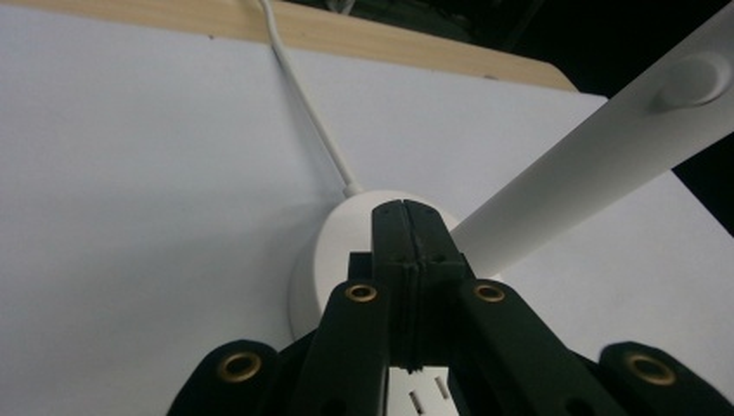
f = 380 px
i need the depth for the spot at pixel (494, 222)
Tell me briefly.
The range from the camera to the spot at pixel (494, 222) is 0.117 metres.
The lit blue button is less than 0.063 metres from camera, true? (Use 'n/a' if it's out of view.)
n/a
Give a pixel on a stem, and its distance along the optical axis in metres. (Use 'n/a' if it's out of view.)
(596, 160), 0.092 metres
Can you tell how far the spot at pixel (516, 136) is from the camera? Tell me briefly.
From the lens, the spot at pixel (516, 136) is about 0.351 metres away.
